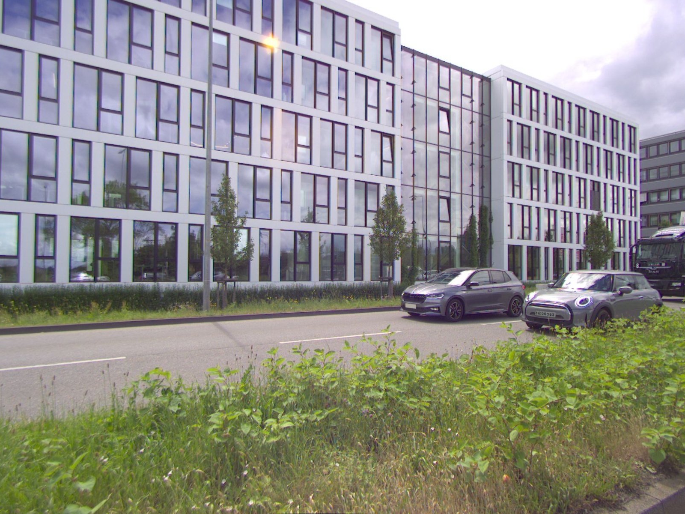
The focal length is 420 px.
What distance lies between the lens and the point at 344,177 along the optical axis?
28.0m

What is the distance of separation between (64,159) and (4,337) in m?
14.4

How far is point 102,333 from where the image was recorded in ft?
27.3

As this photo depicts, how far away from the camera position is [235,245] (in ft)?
60.4

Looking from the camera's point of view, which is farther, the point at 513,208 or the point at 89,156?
the point at 513,208

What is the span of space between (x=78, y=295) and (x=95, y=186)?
16.7 ft

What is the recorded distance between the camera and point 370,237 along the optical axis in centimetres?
2373

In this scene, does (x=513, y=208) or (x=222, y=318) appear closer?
(x=222, y=318)

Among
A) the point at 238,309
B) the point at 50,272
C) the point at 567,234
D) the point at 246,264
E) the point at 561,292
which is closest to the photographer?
the point at 561,292

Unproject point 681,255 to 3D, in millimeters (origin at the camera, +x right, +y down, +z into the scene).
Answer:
(14997, -72, 19330)

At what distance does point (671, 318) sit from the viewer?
7.71m

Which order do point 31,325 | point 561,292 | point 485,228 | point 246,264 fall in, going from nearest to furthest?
1. point 31,325
2. point 561,292
3. point 246,264
4. point 485,228

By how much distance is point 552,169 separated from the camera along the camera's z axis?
1650 inches

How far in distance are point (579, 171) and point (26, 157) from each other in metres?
46.4

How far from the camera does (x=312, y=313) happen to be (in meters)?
12.0

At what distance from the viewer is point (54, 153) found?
62.2ft

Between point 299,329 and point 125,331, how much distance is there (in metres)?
3.62

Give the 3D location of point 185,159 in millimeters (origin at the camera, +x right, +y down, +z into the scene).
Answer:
(-8363, -4962, 22175)

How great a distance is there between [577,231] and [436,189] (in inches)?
743

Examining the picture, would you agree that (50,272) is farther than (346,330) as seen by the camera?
Yes

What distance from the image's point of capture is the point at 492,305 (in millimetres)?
12432

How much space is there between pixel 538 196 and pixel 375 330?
36153 millimetres

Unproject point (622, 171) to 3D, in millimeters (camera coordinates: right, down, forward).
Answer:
(31702, -9309, 49301)
